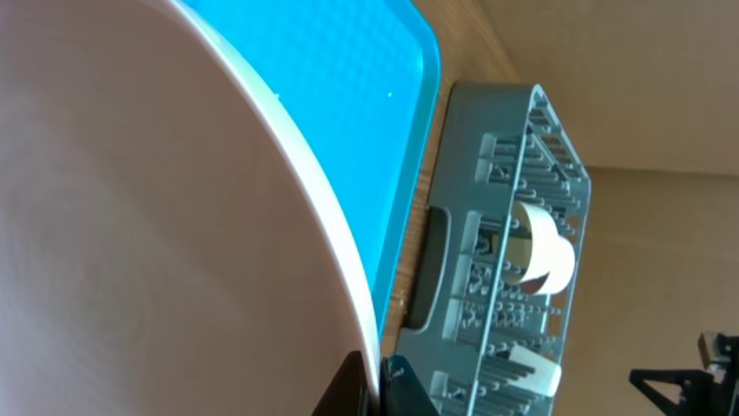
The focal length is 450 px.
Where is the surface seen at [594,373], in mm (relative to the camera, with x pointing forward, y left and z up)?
(1050, -538, -396)

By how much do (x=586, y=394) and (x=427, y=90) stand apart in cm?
91.4

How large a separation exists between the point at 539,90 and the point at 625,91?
31.6cm

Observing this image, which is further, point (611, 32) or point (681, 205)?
point (681, 205)

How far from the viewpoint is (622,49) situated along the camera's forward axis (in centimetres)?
63.2

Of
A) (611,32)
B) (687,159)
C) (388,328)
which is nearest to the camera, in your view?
(388,328)

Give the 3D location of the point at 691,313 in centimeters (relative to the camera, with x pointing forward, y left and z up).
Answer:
(98.0, -72.1, -23.5)

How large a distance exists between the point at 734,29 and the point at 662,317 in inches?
27.70

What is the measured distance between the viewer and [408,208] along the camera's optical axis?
48.7cm

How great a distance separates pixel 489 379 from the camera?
0.609 m

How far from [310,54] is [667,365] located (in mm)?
1057

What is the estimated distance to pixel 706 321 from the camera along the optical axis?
3.158 ft

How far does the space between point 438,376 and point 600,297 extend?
2.498 ft

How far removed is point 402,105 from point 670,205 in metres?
0.910

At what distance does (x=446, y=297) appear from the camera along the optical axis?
522 millimetres

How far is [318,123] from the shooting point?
14.76 inches

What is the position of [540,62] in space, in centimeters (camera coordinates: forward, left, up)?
(72.2, -27.7, 23.5)

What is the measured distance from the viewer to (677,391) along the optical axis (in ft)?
1.868

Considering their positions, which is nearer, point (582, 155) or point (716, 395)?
point (716, 395)

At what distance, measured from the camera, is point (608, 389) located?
40.40 inches

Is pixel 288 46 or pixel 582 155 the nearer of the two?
pixel 288 46

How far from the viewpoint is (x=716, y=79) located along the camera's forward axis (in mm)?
647

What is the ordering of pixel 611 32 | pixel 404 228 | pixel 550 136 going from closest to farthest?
pixel 404 228 < pixel 611 32 < pixel 550 136
